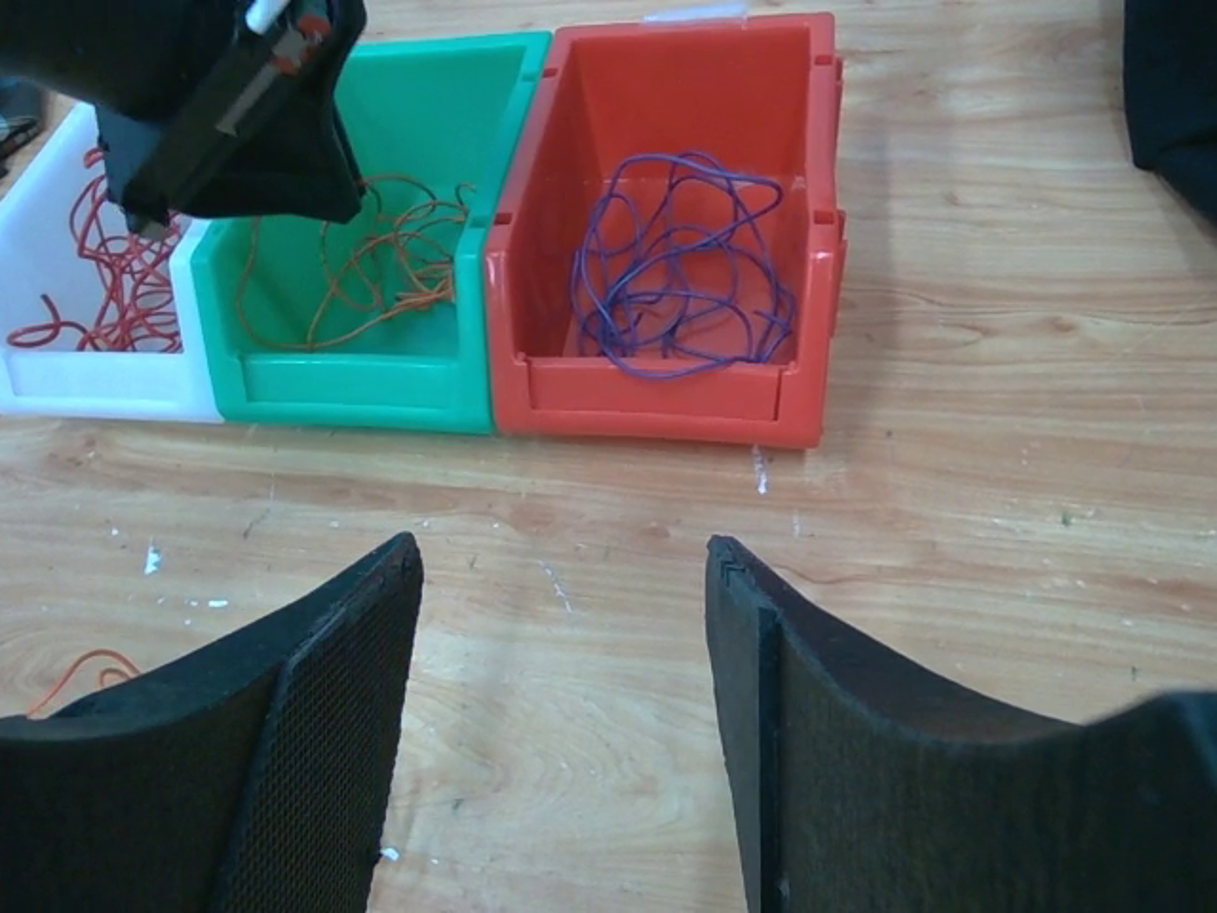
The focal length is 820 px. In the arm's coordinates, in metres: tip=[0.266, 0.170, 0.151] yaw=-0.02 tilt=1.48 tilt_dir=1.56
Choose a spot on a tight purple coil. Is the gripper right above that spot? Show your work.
Tight purple coil: pixel (618, 309)
Going straight down, the gripper lands at: (657, 759)
Offset right in the image ≈ -0.008 m
Offset up in the image ≈ 0.192 m
Image right, in the arm's axes = (cos(yaw), sin(yaw)) = (cos(-0.02), sin(-0.02)) = (1.000, -0.020)
Image up, in the arm's axes = (-sin(yaw), cos(yaw)) = (0.020, 1.000)
Move = offset right × image right + offset up × image up = -0.008 × (1.000, -0.020) + 0.192 × (0.020, 1.000) = (-0.004, 0.192) m
Target = tip + move = (0.266, 0.170) + (-0.004, 0.192) = (0.262, 0.362) m
Distance to move = √((-0.004)² + 0.192²) = 0.192 m
Lined up (within 0.02 m)? 0.192 ≥ 0.02, so no
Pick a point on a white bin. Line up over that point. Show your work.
White bin: pixel (19, 261)
Going straight down, the gripper lands at: (657, 759)
Offset right in the image ≈ -0.270 m
Offset up in the image ≈ 0.210 m
Image right, in the arm's axes = (cos(yaw), sin(yaw)) = (cos(-0.02), sin(-0.02)) = (1.000, -0.020)
Image up, in the arm's axes = (-sin(yaw), cos(yaw)) = (0.020, 1.000)
Move = offset right × image right + offset up × image up = -0.270 × (1.000, -0.020) + 0.210 × (0.020, 1.000) = (-0.266, 0.215) m
Target = tip + move = (0.266, 0.170) + (-0.266, 0.215) = (0.000, 0.385) m
Distance to move = √((-0.266)² + 0.215²) = 0.342 m
Lined up to begin with (within 0.02 m)? 0.342 ≥ 0.02, so no
